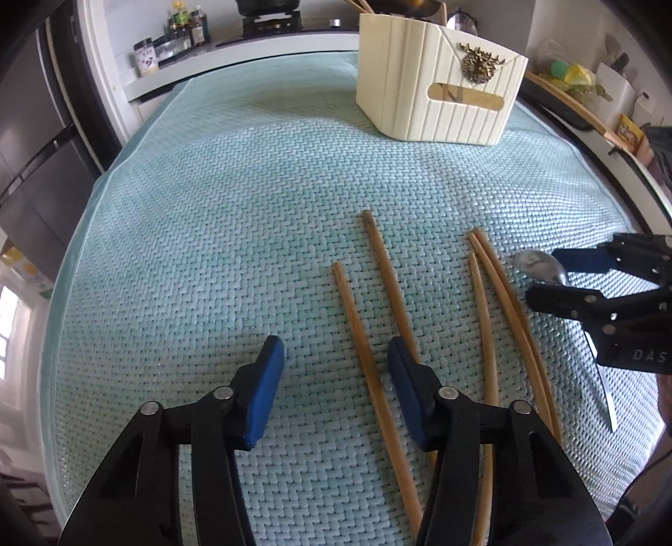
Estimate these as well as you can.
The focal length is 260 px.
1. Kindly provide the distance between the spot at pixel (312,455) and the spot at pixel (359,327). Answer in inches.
2.7 inches
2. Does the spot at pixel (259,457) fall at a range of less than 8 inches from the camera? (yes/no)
yes
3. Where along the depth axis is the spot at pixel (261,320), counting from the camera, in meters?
0.132 meters
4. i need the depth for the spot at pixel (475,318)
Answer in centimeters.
13.1 centimeters
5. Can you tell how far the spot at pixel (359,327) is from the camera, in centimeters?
13.0 centimeters
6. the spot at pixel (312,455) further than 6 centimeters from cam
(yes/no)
yes
